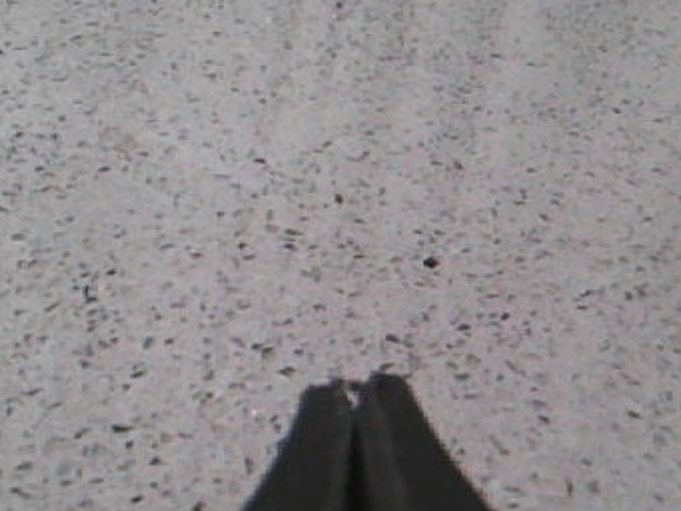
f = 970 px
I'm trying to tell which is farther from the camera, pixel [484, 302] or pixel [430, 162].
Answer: Pixel [430, 162].
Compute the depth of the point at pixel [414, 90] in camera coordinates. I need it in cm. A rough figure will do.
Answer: 26 centimetres.
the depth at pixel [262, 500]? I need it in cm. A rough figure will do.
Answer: 9 centimetres.
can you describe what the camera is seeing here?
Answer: it's a pale, slightly pinkish-grey speckled surface covered in small dark flecks, a bit like terrazzo or granite. a dark gripper pokes in from the bottom edge, and no separate objects are clearly visible on the surface. the picture is fairly blurry, with faint lighter streaks towards the top.
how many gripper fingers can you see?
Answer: two
